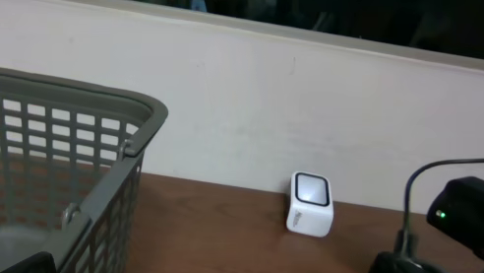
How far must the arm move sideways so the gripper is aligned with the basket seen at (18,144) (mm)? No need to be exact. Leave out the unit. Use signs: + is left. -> 268
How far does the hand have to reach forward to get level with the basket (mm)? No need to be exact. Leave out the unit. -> 341
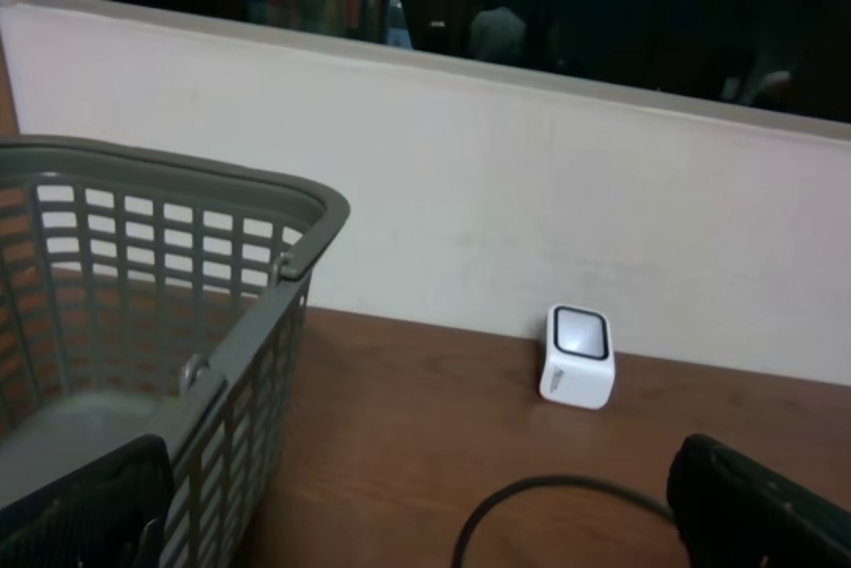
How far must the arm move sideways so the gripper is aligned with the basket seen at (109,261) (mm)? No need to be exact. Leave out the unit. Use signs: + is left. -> 268
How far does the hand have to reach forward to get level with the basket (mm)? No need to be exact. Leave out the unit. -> 342
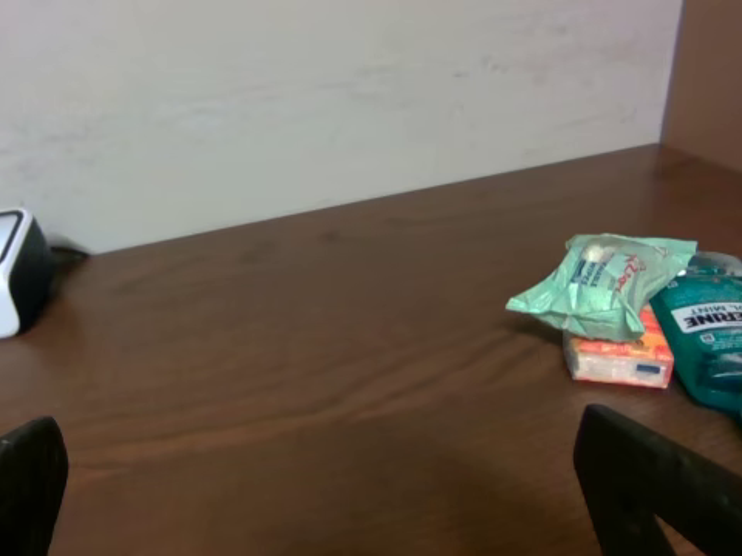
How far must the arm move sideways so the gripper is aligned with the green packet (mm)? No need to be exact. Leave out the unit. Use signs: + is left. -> -191
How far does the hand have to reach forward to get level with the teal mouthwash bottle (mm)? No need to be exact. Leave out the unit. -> 166
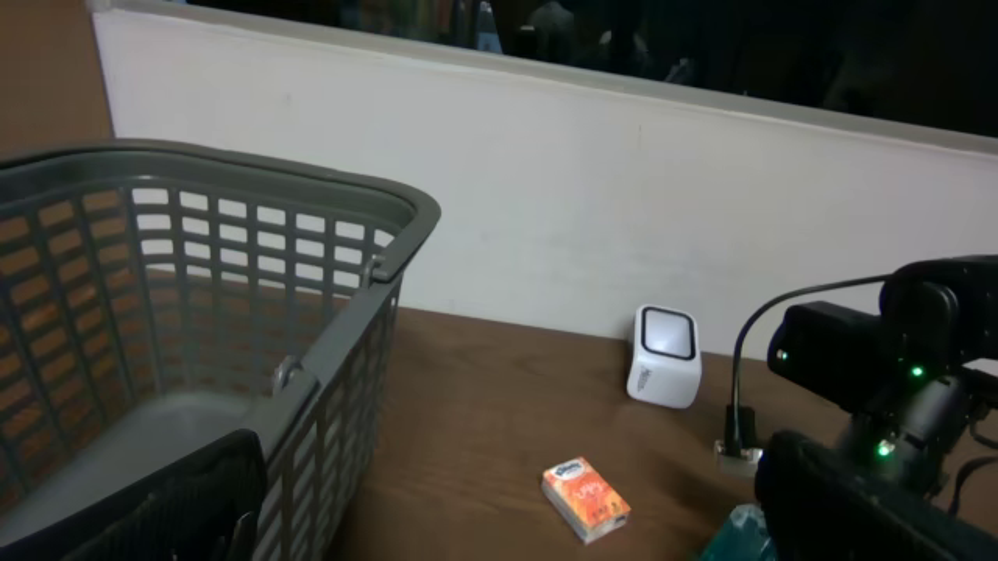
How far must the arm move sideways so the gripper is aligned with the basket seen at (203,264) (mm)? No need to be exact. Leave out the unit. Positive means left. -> 268
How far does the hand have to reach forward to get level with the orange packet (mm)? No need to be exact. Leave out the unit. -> 278
